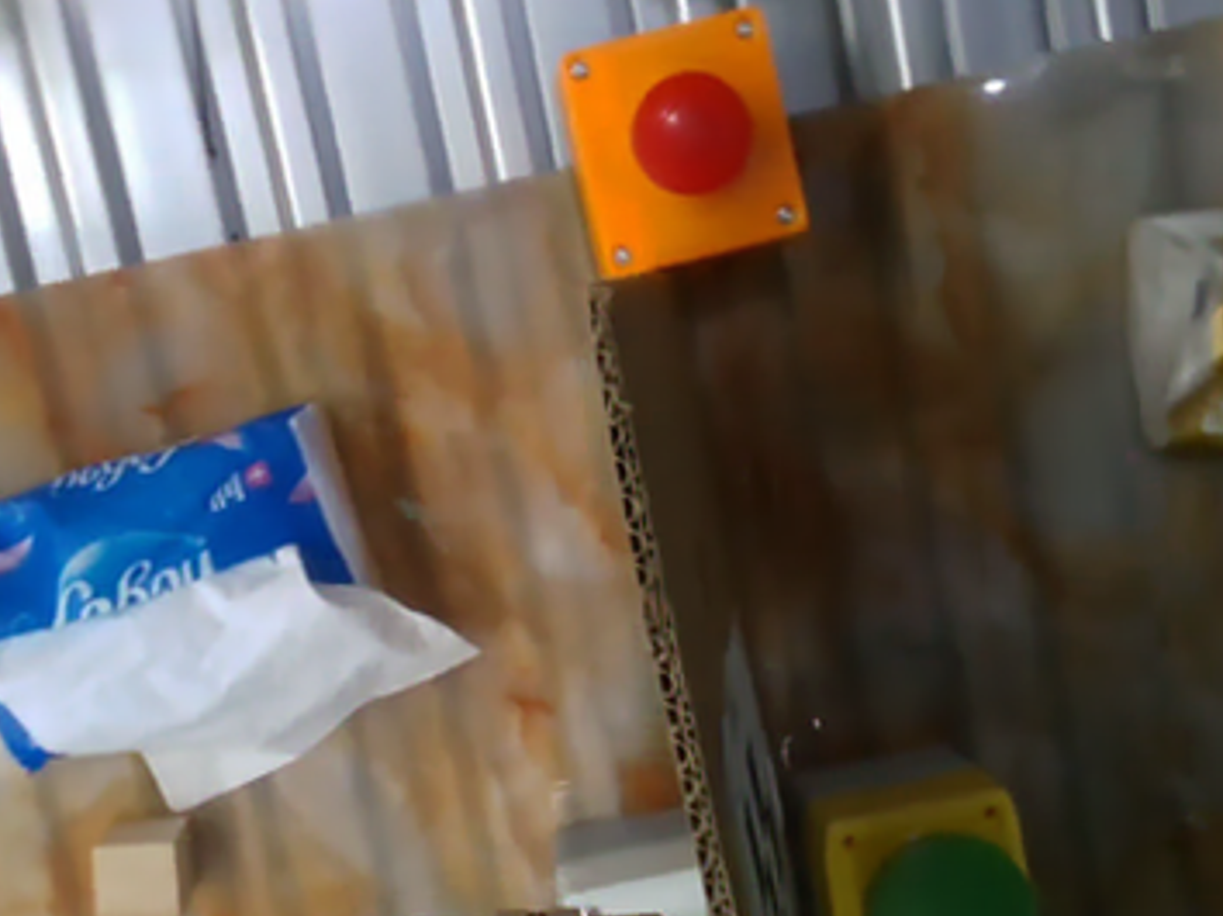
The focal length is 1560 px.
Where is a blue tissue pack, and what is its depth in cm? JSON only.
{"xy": [153, 520], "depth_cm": 55.3}
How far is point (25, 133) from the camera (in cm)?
57.8
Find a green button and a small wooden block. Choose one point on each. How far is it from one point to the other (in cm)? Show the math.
Green button: at (951, 907), depth ≈ 54.7 cm
Small wooden block: at (136, 872), depth ≈ 58.0 cm
Gap in the image plane ≈ 29.4 cm
Depth gap = 58.0 - 54.7 = 3.3 cm
Straight-line distance = √(gap in the image plane² + depth gap²) = √(29.4² + 3.3²) = 29.6 cm
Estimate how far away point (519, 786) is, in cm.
62.0
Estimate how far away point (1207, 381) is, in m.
0.576
